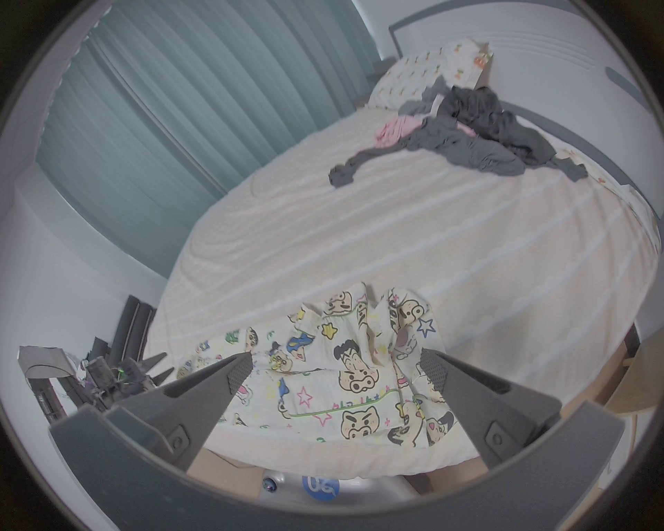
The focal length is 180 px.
How far off is pixel 391,411 from whoever took this picture in mm? -> Approximately 150 mm
Pixel 217,158 from pixel 391,411, distance in mm? -> Approximately 1775 mm
What depth does the camera see pixel 217,158 at in mm? -> Approximately 1180 mm
Estimate the distance between the camera and pixel 475,299. I need it in mm. -> Approximately 191 mm
By how much does the camera's distance to pixel 398,184 exceed its distance to pixel 394,375 in mm? -> Approximately 188 mm
Guess how far pixel 212,143 is from the lens. I need it in mm. -> Approximately 1085 mm
